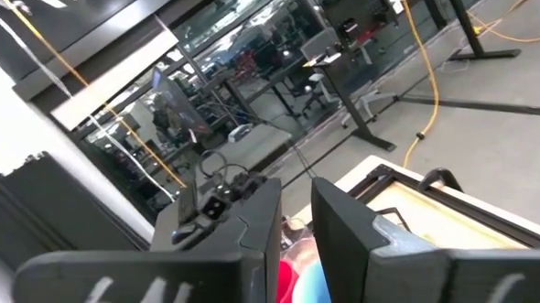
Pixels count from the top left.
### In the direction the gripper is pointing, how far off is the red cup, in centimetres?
22.5

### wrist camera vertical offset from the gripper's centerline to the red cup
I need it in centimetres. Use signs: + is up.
-26.7

